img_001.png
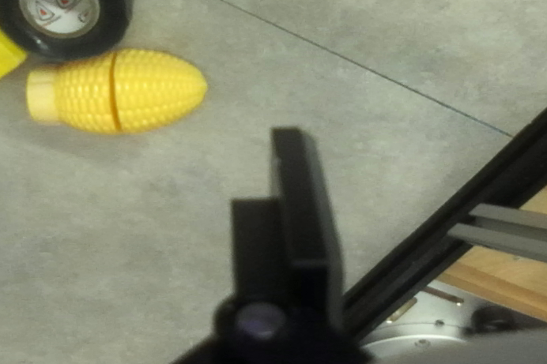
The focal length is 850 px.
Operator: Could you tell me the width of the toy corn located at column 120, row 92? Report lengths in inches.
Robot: 1.4
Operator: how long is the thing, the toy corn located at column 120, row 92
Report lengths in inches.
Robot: 3.1
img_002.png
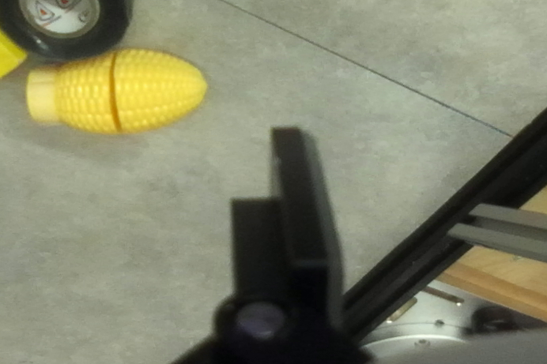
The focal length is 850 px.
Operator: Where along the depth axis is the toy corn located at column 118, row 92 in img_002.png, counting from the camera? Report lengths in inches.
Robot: 14.3
